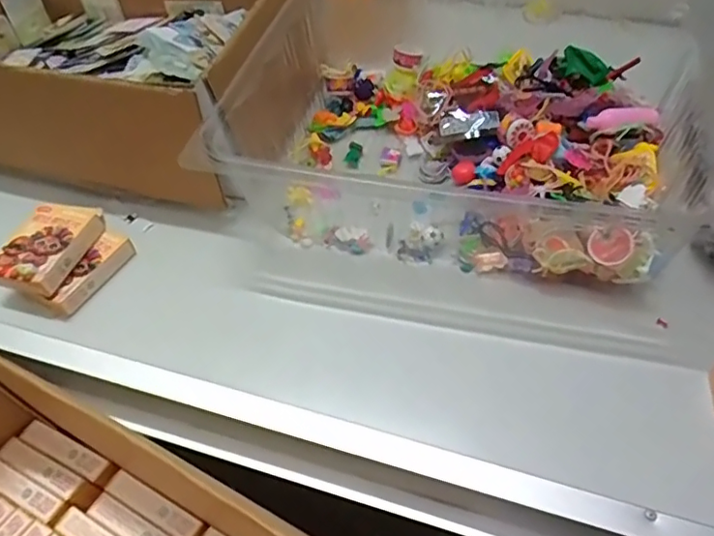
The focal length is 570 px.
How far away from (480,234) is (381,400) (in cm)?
19.0

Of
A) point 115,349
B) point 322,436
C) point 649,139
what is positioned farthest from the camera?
point 649,139

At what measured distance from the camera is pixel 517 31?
3.203 ft

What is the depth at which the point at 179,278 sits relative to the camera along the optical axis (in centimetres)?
57.0

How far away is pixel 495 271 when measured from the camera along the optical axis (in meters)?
0.545

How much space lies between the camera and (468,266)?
55.1cm

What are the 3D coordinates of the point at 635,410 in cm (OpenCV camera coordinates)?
(23.7, 12.2, 46.4)

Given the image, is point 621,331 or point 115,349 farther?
point 115,349

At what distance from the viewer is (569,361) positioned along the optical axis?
0.489 m

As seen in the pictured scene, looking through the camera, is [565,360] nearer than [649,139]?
Yes

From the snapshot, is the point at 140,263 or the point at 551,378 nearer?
the point at 551,378

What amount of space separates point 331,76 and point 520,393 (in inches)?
17.77

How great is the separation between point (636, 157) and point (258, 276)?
16.21 inches

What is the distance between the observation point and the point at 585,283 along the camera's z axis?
52.5 centimetres

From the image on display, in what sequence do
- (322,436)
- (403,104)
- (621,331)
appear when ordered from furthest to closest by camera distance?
(403,104) → (621,331) → (322,436)

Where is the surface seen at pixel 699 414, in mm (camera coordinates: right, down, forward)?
(286, 122, 451)

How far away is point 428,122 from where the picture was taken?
0.657 metres

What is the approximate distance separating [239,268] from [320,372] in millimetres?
130

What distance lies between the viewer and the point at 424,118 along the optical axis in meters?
0.662

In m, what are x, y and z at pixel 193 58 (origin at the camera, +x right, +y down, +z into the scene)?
(-0.192, -0.247, 0.690)

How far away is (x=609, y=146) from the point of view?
1.957ft

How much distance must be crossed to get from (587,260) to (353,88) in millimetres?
380

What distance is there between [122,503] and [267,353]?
173mm
